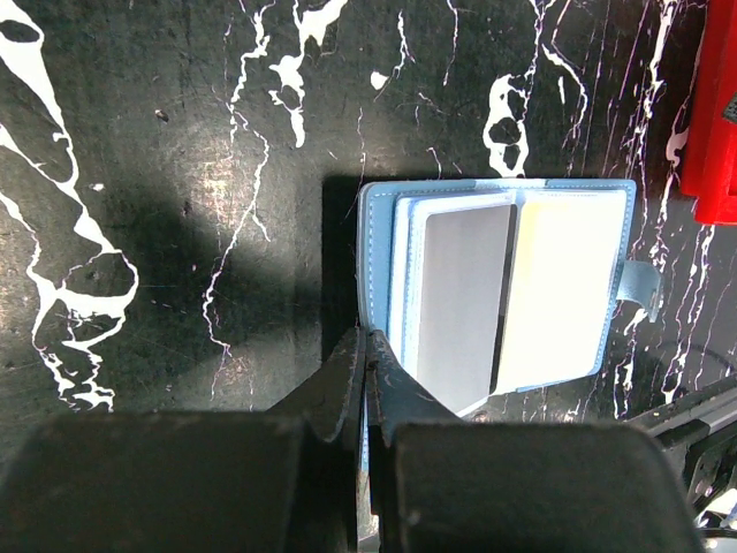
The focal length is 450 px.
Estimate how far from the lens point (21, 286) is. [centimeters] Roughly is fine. 12
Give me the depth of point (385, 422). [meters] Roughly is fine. 0.07
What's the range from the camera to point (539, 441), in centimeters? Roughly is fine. 3
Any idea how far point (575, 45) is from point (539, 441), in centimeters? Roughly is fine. 21
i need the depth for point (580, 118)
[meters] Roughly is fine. 0.20
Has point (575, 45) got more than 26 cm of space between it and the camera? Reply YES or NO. NO
